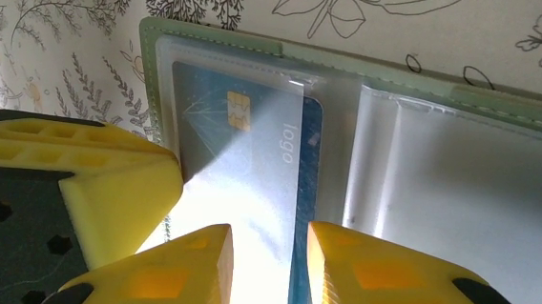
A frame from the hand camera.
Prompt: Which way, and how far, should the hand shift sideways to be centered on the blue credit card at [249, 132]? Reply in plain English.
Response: The side offset from the fingertips to the blue credit card at [249, 132] works out to 0.6 centimetres left.

